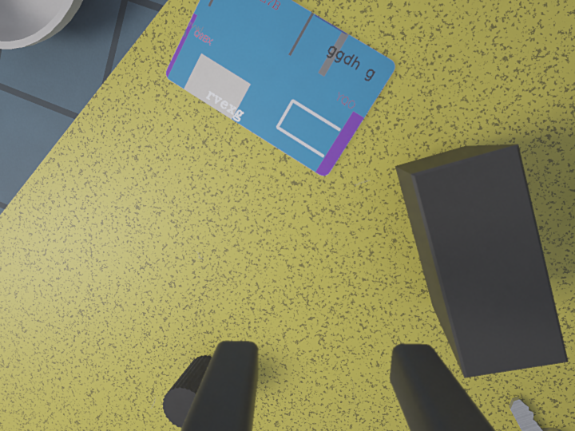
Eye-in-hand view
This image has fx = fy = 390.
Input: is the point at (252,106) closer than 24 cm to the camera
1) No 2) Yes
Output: 2
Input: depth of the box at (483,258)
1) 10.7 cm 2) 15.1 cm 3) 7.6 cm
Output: 1
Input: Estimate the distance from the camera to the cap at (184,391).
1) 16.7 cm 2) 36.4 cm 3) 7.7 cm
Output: 1
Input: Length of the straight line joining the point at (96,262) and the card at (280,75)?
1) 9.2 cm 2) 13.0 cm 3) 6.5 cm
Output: 2
